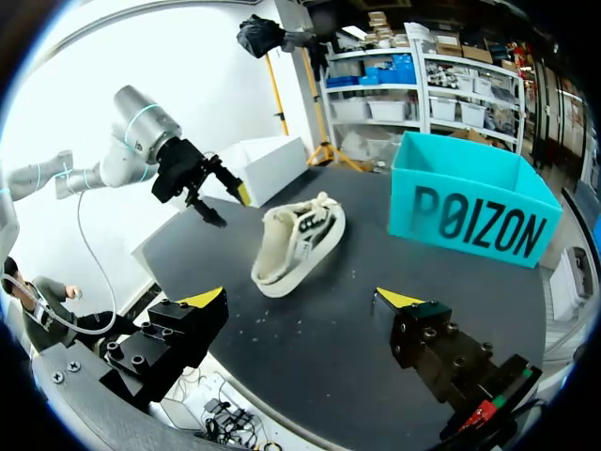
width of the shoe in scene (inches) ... 5
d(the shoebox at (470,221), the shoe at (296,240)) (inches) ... 13
